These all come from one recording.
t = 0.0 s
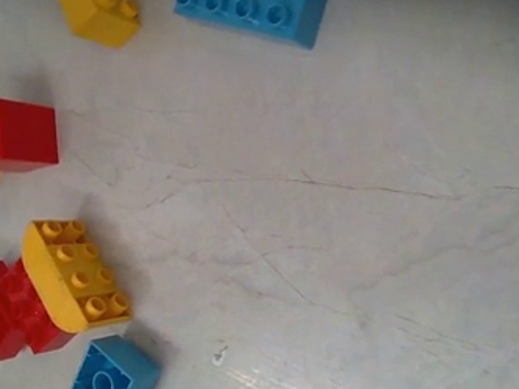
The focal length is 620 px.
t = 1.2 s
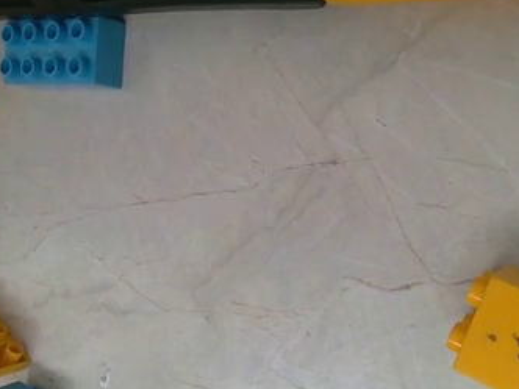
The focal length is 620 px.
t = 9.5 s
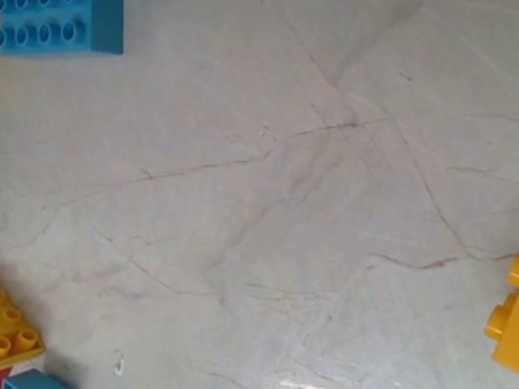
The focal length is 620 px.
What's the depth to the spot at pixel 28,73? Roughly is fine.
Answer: 0.31 metres
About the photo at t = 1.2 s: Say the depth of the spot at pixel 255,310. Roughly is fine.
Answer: 0.26 metres
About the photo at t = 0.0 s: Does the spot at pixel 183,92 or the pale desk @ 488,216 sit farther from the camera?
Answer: The spot at pixel 183,92
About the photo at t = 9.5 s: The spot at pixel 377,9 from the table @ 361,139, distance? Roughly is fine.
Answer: 0.04 metres
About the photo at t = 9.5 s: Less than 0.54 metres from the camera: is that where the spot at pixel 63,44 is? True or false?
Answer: True
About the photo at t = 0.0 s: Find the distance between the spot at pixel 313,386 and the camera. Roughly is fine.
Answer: 0.26 metres
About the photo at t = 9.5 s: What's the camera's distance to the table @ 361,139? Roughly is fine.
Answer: 0.21 metres
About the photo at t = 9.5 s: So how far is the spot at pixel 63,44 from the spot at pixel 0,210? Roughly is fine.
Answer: 0.11 metres
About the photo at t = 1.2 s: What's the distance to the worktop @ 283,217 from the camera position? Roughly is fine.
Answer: 0.25 metres
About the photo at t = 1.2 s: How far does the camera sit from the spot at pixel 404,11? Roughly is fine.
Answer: 0.23 metres
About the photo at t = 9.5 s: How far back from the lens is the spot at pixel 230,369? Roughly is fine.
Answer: 0.25 metres
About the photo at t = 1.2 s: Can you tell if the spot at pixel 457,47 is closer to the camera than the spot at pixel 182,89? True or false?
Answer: True
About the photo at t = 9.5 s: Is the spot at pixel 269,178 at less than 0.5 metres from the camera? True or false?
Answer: True
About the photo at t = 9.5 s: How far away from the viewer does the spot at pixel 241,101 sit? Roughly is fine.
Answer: 0.24 metres
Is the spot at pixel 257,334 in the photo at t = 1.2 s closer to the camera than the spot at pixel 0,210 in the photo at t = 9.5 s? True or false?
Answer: True
